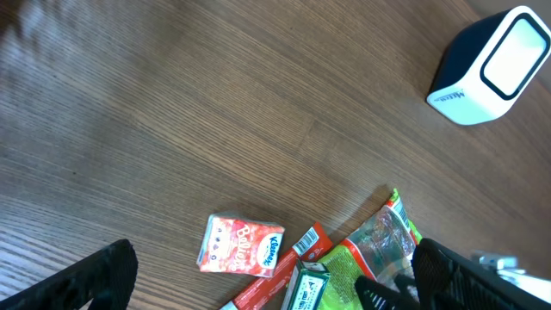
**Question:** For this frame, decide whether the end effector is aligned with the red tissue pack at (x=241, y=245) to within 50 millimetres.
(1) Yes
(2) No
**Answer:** (2) No

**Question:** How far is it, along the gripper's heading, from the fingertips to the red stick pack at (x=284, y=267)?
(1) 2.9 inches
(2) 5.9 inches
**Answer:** (2) 5.9 inches

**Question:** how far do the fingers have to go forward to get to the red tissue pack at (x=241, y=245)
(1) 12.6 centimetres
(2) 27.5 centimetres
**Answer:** (1) 12.6 centimetres

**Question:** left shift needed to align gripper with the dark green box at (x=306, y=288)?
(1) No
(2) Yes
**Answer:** (1) No

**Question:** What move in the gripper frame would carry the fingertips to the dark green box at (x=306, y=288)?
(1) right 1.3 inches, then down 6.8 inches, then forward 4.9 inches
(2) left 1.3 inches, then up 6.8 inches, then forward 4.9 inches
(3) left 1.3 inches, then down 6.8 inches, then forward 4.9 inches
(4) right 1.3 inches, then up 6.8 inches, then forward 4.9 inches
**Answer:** (1) right 1.3 inches, then down 6.8 inches, then forward 4.9 inches

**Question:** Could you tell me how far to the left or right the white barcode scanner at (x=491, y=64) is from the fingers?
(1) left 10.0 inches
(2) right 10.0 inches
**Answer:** (2) right 10.0 inches

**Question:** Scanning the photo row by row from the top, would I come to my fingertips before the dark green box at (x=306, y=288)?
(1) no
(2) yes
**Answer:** (2) yes

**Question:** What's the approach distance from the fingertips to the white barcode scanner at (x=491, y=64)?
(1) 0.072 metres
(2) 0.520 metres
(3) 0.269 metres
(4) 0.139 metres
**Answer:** (3) 0.269 metres

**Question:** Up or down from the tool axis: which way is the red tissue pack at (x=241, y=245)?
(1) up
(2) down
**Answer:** (2) down

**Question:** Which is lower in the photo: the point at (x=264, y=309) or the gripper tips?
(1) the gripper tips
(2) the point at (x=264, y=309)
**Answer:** (2) the point at (x=264, y=309)

